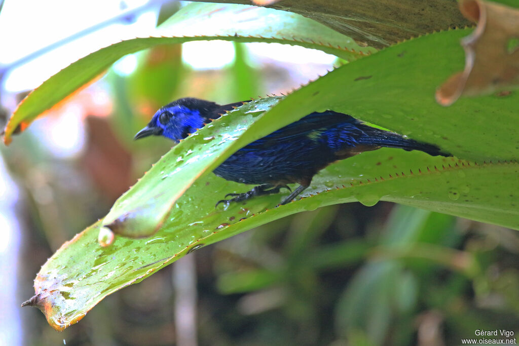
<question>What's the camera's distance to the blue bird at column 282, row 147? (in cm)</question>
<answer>Somewhere near 29.9 centimetres.</answer>
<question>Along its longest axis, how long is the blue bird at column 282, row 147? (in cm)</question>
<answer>About 13.0 centimetres, I think.</answer>
